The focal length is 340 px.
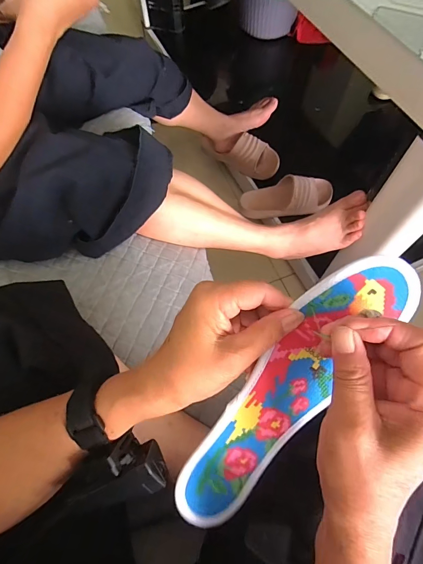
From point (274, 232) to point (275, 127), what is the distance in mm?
1111

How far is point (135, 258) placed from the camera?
48.7cm

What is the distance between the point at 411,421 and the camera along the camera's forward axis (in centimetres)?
17.5

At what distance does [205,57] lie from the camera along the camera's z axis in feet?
4.696

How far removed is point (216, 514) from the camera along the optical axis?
0.265 m

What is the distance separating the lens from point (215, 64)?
1.453m

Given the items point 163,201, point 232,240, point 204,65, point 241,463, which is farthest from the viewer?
point 204,65

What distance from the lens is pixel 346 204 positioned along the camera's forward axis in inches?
22.90

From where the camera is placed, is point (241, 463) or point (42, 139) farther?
point (42, 139)

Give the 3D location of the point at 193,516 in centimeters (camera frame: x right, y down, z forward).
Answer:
(-1.4, 17.9, 25.7)

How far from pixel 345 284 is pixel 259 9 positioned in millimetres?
1401

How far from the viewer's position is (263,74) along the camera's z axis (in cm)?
142.6

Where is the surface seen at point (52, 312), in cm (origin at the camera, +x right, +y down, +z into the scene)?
(-16.1, 3.1, 34.0)

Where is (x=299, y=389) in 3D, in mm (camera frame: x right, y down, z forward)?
(68, 83, 260)

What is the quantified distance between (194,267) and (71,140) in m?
0.230

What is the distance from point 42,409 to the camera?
26.1 cm

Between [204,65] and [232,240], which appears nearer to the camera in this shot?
[232,240]

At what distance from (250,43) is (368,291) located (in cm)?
146.2

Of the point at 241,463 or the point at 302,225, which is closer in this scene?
the point at 241,463

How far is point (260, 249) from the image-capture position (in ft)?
2.021

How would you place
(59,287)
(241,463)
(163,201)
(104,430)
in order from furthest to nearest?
(163,201), (59,287), (241,463), (104,430)

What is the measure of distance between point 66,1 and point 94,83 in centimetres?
22.0

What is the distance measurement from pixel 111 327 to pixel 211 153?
0.723 m
